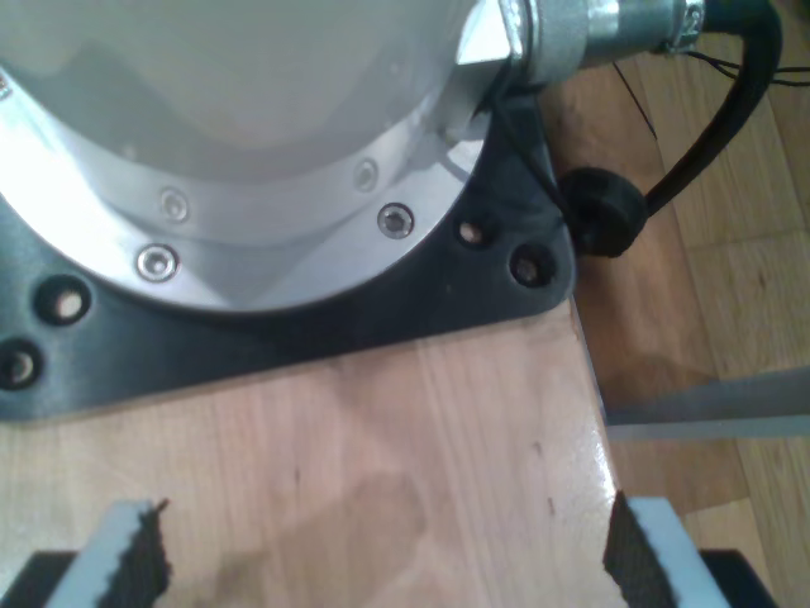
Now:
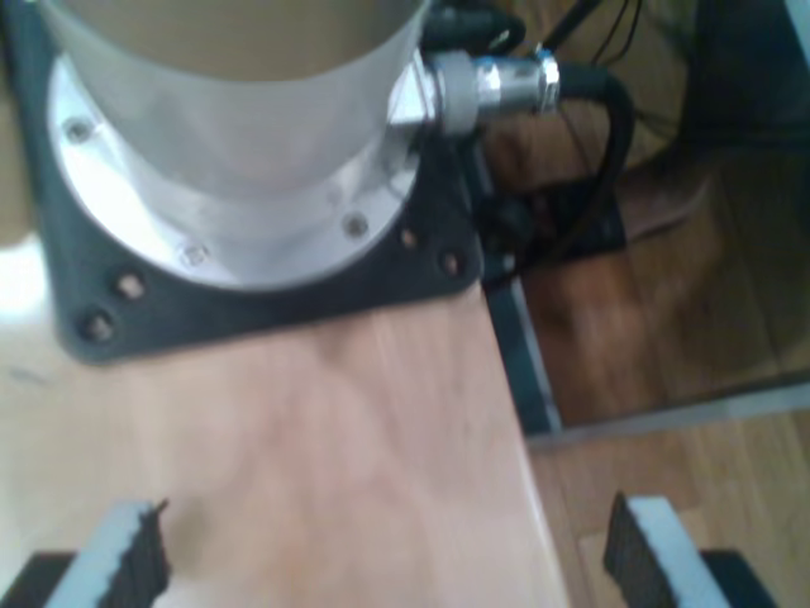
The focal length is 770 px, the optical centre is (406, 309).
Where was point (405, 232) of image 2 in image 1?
[465, 226]
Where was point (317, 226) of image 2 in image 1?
[338, 226]
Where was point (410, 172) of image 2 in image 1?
[477, 140]
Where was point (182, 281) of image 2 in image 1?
[142, 301]
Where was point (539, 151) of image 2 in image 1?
[582, 106]
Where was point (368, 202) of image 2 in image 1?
[416, 184]
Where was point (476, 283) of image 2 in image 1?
[566, 297]
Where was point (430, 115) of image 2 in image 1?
[517, 52]
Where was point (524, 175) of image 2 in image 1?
[564, 132]
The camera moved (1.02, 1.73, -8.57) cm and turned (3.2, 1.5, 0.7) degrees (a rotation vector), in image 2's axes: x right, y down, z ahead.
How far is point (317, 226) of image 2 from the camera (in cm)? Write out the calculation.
In image 1: (338, 226)
Lens distortion: small
Without the rotation = (338, 226) rotated by (-3.2, -1.5, -0.7) degrees = (317, 270)
Shift in y = 270 - 226 = 44 px
Pixels from centre = 270 - 309 = -39 px
Depth = (focal length * move down - pixels from centre * move ahead) / shift = (770 * 1.73 - (-39) * (-8.57)) / 44 = (1332.1 - 334.23) / 44 = 997.87 / 44 = 22.7 cm
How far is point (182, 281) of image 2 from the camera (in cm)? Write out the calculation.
In image 1: (142, 301)
Lens distortion: small
Without the rotation = (142, 301) rotated by (-3.2, -1.5, -0.7) degrees = (119, 348)
Shift in y = 348 - 281 = 67 px
Pixels from centre = 348 - 309 = 39 px
Depth = (focal length * move down - pixels from centre * move ahead) / shift = (770 * 1.73 - 39 * (-8.57)) / 67 = (1332.1 - (-334.23)) / 67 = 1666.33 / 67 = 24.9 cm
